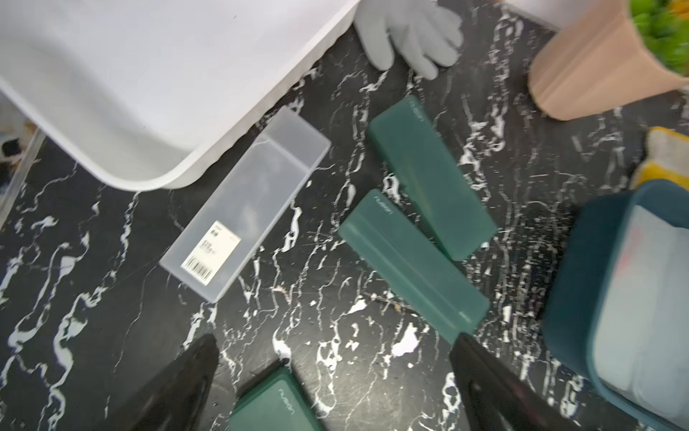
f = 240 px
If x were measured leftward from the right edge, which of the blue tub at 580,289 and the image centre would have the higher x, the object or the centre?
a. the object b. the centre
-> b
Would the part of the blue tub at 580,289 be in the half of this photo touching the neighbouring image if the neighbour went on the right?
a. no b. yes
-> b
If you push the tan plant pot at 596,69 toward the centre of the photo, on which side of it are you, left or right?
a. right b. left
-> a
